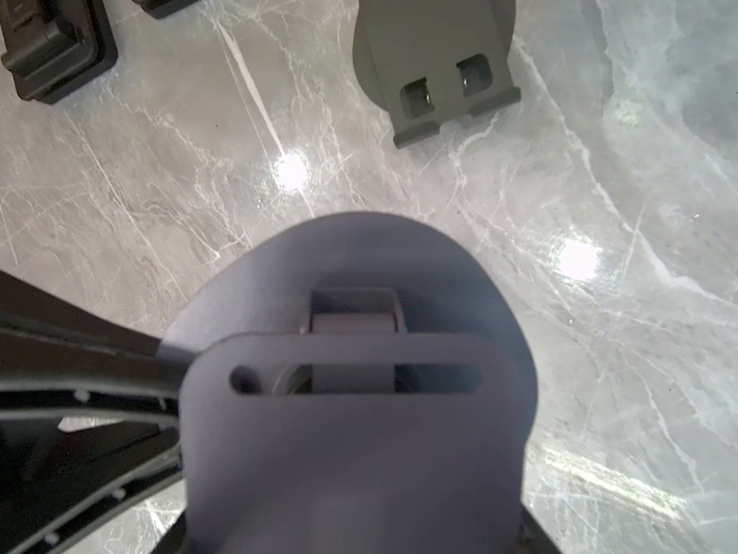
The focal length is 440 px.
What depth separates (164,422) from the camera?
101 mm

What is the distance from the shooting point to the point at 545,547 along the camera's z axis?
0.079m

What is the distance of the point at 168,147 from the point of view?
11.04 inches

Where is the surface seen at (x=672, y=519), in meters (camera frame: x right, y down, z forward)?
(0.148, 0.110, 0.223)

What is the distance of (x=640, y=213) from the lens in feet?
0.712

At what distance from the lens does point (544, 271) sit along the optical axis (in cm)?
23.0

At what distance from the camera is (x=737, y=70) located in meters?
0.203

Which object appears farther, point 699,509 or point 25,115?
point 25,115

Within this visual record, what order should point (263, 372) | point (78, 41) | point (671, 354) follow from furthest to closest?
1. point (78, 41)
2. point (671, 354)
3. point (263, 372)

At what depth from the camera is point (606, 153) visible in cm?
21.9

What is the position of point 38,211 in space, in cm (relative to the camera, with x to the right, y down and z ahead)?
(-23.8, -4.4, 31.1)

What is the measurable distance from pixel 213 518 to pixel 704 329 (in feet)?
0.754

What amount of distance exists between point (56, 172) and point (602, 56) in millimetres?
347

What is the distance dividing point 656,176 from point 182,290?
0.273 metres

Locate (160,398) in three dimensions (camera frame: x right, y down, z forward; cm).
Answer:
(-4.6, 2.5, 9.8)

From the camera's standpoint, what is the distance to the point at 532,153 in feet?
0.746

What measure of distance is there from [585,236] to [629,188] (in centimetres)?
2.9

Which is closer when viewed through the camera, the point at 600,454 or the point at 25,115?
the point at 600,454

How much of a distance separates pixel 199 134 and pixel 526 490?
0.886ft

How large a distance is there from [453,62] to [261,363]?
186 mm

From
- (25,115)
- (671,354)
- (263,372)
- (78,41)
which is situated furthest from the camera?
(25,115)

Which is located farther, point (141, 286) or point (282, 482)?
point (141, 286)

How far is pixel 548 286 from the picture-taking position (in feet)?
0.754
